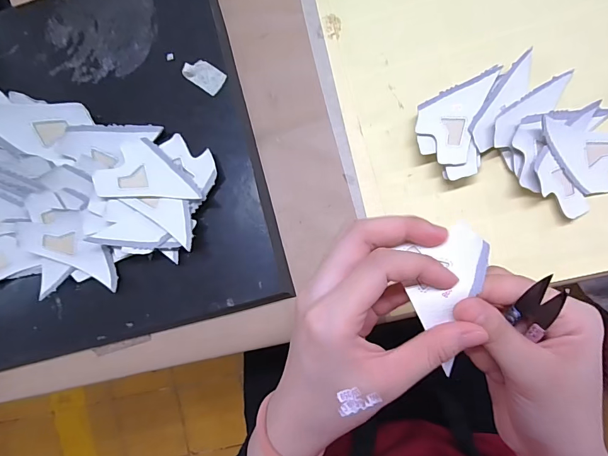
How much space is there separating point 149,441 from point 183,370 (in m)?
0.219

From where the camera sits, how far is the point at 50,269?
334mm

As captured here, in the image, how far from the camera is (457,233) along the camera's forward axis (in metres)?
0.202

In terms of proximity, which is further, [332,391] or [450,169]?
[450,169]

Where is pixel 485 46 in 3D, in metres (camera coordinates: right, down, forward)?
(0.151, -0.149, 0.311)

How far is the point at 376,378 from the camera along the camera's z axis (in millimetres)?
188

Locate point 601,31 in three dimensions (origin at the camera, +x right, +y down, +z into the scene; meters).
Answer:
(0.237, -0.156, 0.291)

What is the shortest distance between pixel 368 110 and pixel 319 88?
1.85 inches

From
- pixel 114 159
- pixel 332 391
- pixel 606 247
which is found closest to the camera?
pixel 332 391

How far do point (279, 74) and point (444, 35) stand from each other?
14.4cm

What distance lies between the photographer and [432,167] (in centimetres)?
31.4

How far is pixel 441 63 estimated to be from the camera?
318 millimetres

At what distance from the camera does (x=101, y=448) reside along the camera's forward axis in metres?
1.103

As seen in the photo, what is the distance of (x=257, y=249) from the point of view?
0.314 metres

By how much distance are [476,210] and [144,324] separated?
0.290 metres

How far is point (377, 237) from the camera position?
200mm

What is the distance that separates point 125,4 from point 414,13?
247mm

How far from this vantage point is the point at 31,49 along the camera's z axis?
1.198ft

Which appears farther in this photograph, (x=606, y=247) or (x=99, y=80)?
(x=99, y=80)

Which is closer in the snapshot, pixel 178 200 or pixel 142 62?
pixel 178 200

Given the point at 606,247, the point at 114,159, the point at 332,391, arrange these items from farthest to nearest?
the point at 114,159, the point at 606,247, the point at 332,391

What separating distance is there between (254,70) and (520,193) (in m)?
0.249

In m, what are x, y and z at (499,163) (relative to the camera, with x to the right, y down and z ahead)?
(0.160, -0.052, 0.300)
